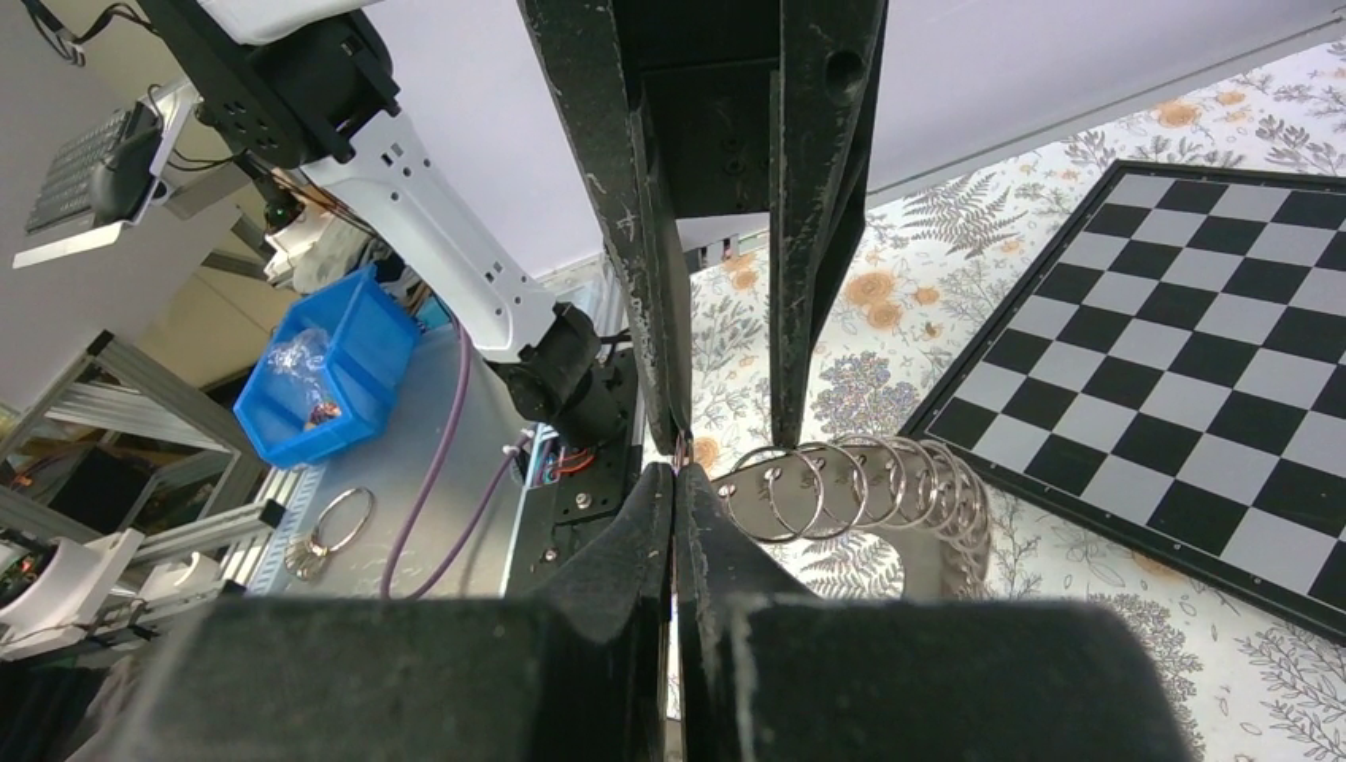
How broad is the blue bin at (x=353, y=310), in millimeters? 243 mm
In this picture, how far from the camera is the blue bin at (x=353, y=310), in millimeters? 857 mm
